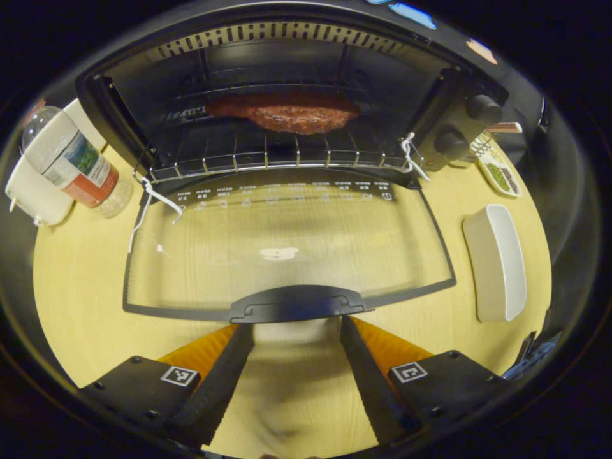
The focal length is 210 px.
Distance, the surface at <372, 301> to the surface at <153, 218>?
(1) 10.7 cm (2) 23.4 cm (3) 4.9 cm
2
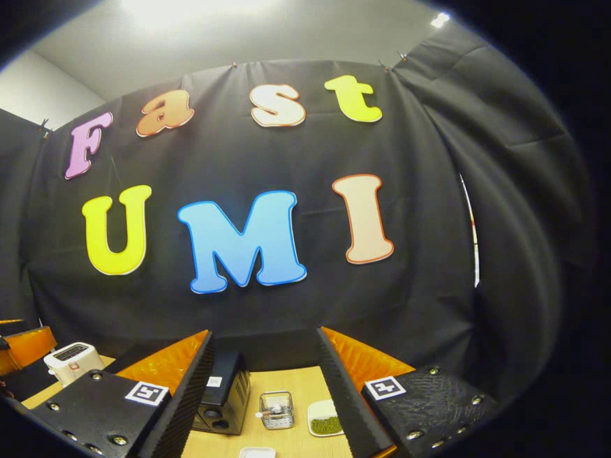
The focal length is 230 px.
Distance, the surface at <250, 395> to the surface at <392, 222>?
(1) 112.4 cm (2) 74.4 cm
2
